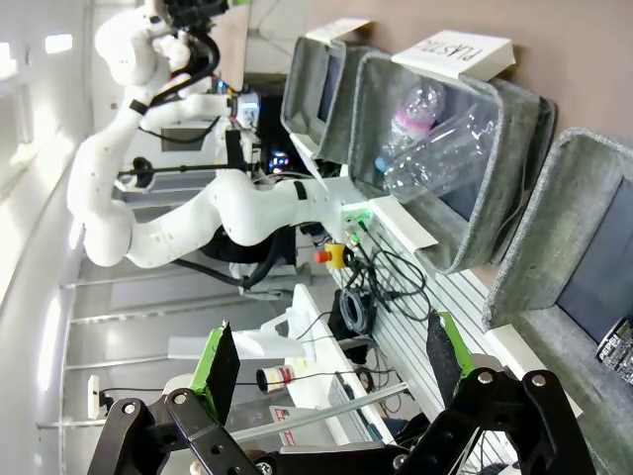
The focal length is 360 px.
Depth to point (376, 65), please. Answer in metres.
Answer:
0.494 m.
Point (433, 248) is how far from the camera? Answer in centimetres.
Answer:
45.0 cm.
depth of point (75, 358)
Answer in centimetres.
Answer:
258.7 cm.
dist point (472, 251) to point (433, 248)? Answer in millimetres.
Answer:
74 mm.
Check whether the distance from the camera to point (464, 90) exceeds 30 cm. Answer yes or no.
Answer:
Yes.
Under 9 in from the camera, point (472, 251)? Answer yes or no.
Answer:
No.
